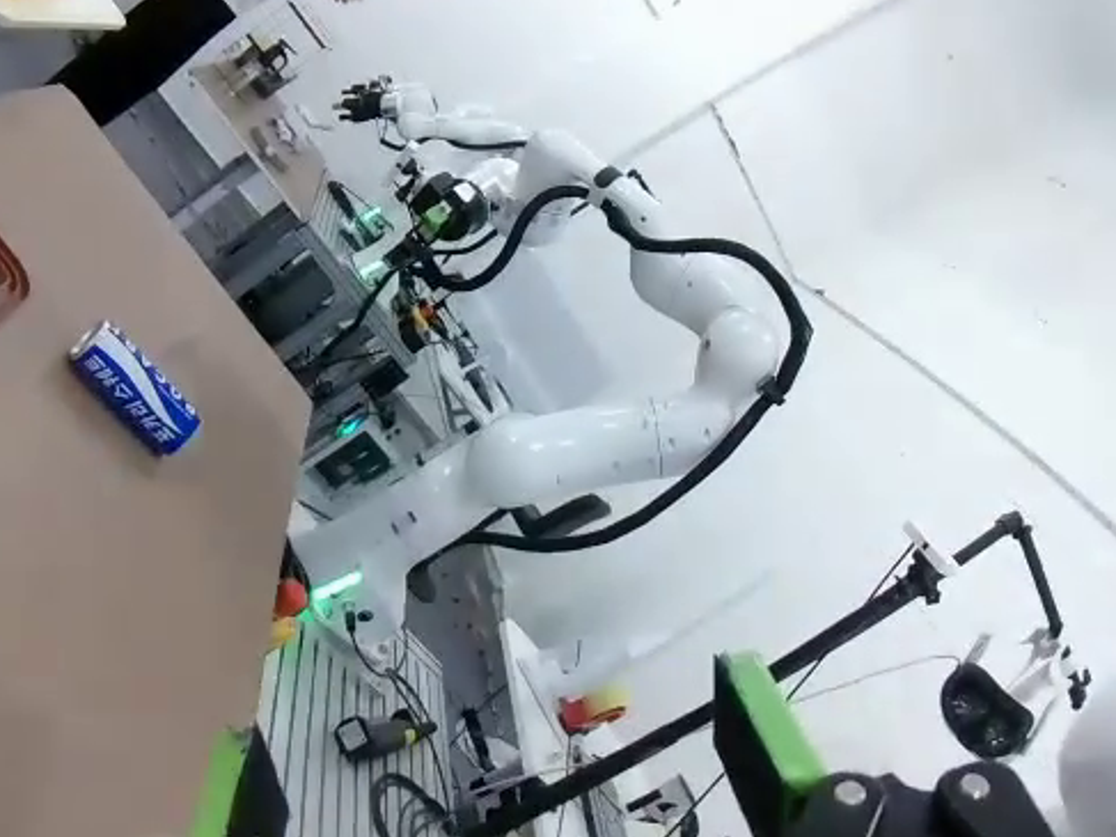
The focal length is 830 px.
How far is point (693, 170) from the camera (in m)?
3.076
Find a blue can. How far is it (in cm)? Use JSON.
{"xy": [106, 361], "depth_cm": 74.0}
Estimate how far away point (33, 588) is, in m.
0.544
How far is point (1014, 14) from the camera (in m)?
2.689
